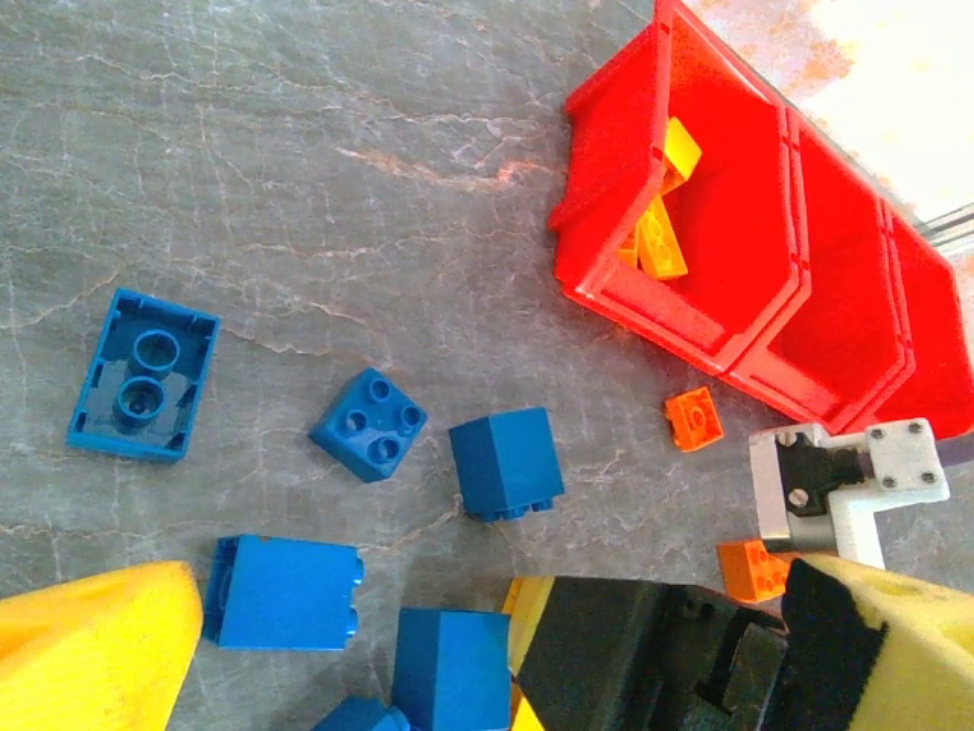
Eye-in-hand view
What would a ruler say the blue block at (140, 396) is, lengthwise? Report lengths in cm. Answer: About 5.0 cm, I think.
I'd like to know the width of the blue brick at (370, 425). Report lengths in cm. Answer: It's about 3.2 cm across.
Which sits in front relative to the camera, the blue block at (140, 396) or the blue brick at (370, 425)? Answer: That's the blue block.
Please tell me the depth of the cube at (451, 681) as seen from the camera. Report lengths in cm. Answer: I'd estimate 20.5 cm.
